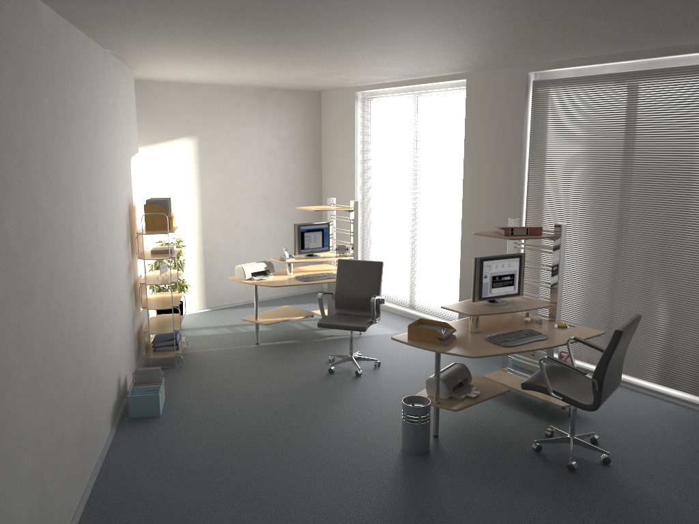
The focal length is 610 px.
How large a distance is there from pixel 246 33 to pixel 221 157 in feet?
12.8

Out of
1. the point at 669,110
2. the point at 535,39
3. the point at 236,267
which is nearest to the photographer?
the point at 535,39

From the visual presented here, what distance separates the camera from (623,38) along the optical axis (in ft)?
14.9

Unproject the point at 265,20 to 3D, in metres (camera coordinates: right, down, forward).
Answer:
(-0.53, -1.54, 3.86)

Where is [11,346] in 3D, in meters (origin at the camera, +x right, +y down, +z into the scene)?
(-1.53, 0.38, 2.73)

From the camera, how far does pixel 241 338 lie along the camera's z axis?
7044 mm

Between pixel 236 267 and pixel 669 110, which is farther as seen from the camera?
pixel 236 267

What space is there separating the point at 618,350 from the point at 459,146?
12.2 ft

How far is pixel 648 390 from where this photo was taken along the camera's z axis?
5455 mm

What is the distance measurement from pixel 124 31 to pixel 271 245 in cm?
473

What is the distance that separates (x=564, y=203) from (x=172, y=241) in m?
4.80

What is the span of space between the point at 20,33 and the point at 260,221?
562 cm

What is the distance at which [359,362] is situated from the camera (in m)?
6.26

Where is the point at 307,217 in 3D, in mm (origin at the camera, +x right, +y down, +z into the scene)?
(-628, -669, 9056)

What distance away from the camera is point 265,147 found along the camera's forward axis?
27.7 feet

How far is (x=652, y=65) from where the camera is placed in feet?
17.2

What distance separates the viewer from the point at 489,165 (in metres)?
6.58

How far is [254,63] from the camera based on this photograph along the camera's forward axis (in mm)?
5852

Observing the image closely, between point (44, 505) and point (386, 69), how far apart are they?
5.03 meters

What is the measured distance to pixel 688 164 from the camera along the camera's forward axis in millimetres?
5032

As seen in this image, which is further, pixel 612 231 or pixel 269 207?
pixel 269 207

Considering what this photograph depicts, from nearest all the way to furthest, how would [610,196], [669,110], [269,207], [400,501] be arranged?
[400,501]
[669,110]
[610,196]
[269,207]

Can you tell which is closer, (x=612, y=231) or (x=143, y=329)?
(x=612, y=231)
